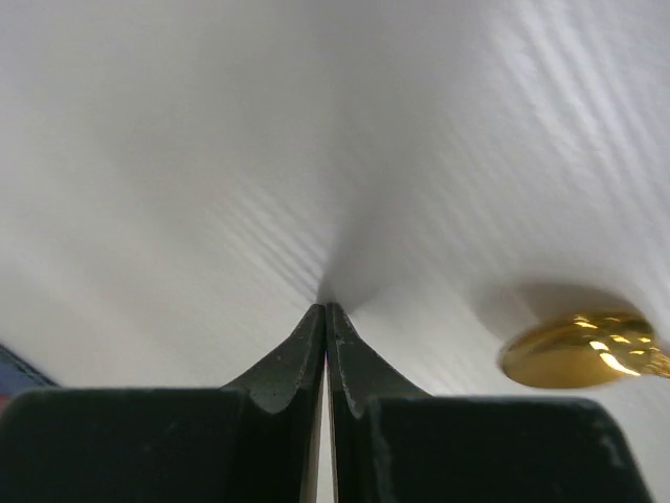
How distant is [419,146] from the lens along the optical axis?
0.365ft

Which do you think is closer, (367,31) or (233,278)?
(367,31)

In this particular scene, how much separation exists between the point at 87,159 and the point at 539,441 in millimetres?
151

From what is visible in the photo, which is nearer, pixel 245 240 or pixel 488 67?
pixel 488 67

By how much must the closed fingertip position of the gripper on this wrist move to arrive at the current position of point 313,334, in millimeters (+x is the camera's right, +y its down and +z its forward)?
(-2, 1, -37)

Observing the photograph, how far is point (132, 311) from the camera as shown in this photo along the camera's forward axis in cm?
17.3

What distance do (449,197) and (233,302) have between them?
0.089 meters

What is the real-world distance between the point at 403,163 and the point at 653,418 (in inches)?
5.18

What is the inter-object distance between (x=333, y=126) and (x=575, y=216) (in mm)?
71

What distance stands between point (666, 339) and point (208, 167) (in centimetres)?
15.3

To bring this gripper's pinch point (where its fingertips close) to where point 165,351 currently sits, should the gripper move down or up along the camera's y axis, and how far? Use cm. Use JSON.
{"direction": "down", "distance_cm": 2.3}

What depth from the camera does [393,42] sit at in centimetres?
9.9

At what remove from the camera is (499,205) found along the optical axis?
0.116 m

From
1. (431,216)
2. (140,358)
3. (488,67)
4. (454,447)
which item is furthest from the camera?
(140,358)

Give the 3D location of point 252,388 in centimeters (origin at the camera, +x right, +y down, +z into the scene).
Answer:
(-1.5, 2.5, 7.6)

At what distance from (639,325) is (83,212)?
0.627 feet

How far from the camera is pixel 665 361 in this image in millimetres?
128

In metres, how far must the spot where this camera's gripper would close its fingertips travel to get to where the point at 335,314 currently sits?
0.019

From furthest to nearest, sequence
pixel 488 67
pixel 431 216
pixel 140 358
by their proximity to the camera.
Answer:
pixel 140 358 → pixel 431 216 → pixel 488 67

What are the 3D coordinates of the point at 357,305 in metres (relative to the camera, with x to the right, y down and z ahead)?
(0.008, 0.018, 0.146)

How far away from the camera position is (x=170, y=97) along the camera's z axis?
4.68 inches

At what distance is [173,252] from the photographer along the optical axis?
150 mm

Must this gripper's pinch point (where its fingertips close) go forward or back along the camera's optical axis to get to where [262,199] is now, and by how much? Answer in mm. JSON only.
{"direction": "back", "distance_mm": 18}

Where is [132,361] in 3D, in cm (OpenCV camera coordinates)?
(-9.5, 5.0, 19.2)

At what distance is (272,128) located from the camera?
117 mm

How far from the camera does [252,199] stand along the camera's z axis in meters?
0.131

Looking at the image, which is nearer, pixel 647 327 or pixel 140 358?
pixel 647 327
